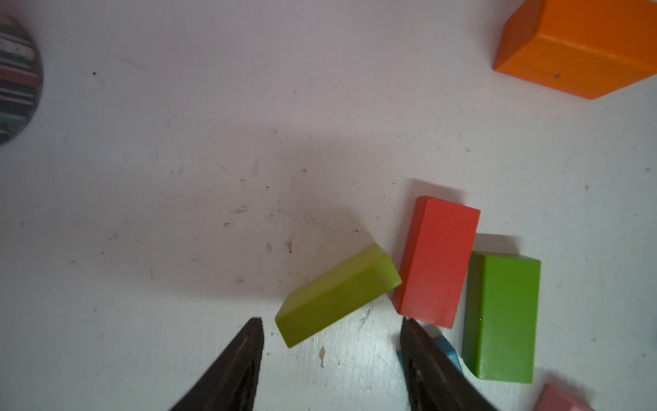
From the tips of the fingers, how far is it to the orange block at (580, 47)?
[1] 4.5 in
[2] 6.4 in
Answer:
2
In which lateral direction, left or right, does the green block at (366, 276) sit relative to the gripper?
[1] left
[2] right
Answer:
2
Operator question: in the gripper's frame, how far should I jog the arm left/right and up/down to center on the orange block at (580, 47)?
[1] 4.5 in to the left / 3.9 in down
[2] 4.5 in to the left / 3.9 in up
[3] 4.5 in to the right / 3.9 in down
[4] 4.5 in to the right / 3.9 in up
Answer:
4
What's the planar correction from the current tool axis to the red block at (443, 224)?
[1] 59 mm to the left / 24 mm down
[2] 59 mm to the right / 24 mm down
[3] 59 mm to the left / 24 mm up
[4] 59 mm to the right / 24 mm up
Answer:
4
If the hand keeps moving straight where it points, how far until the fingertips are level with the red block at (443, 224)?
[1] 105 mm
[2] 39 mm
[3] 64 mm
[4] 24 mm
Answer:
2
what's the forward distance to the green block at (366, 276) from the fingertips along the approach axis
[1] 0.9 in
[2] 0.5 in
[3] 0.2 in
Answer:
1
